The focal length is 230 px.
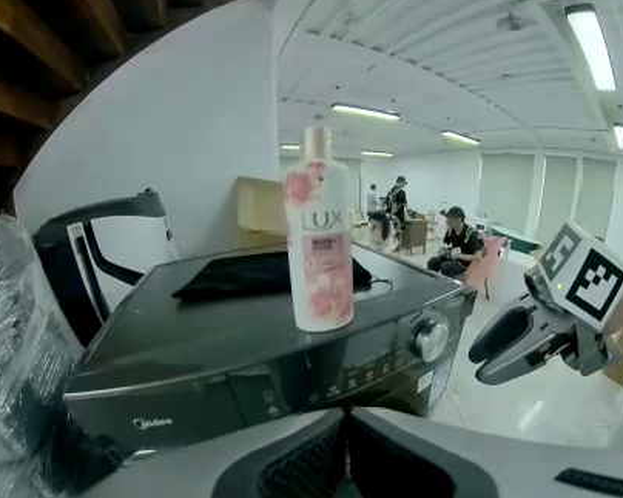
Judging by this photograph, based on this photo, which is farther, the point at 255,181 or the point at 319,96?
the point at 319,96

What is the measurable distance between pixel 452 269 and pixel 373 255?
2.410 metres

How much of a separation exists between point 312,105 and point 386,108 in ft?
4.139

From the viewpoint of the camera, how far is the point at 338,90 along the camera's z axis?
10.624 feet

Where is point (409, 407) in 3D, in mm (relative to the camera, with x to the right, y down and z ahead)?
(176, 284, 333)

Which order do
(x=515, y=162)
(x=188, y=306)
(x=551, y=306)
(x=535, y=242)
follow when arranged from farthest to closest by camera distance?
1. (x=515, y=162)
2. (x=535, y=242)
3. (x=188, y=306)
4. (x=551, y=306)

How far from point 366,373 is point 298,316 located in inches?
4.85

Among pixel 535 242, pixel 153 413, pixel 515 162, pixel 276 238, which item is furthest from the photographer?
pixel 515 162

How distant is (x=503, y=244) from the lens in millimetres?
2540

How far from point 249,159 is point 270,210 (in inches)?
26.84

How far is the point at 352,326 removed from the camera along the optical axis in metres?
0.265

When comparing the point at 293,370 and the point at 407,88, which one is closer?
the point at 293,370

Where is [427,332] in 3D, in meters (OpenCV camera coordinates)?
(0.171, 0.119, 0.300)

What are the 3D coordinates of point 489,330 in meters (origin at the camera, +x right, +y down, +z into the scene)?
(0.230, 0.097, 0.236)

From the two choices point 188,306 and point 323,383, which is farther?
point 188,306

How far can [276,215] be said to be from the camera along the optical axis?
3.439 feet

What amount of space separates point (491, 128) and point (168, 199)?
5.425 m

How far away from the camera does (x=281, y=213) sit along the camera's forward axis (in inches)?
41.86

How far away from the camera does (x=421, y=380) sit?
332 millimetres

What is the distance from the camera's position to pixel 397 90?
9.992ft

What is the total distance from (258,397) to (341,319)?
0.131 metres

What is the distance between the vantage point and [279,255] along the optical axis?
585 mm

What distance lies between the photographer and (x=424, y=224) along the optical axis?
181.42 inches
